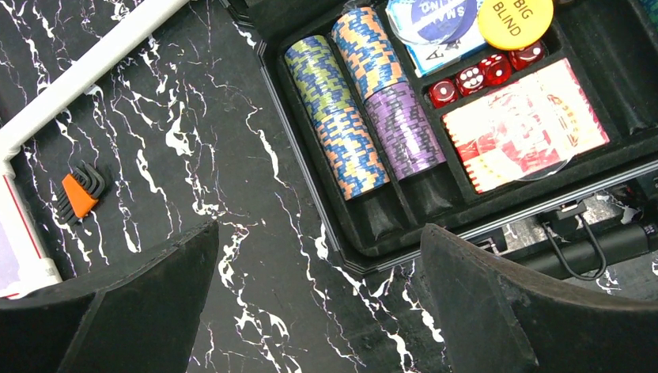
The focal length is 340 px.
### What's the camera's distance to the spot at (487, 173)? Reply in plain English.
Measured from the camera, the spot at (487, 173) is 24.9cm away.

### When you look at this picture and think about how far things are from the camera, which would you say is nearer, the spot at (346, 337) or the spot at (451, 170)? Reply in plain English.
Weighing the spot at (346, 337) against the spot at (451, 170) for camera distance, the nearer is the spot at (451, 170).

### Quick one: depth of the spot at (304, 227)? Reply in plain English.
The spot at (304, 227) lies at roughly 32.4cm from the camera.

